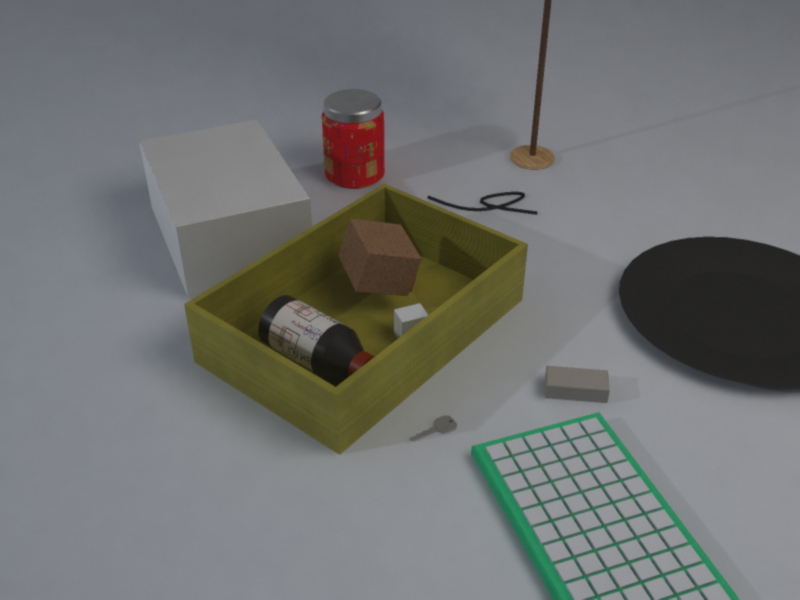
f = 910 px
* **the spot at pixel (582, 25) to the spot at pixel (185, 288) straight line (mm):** 1000
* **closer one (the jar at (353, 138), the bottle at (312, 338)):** bottle
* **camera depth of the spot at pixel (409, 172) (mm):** 1238
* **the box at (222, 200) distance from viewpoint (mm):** 996
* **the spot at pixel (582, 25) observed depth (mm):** 1671
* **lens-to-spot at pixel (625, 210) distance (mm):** 1161
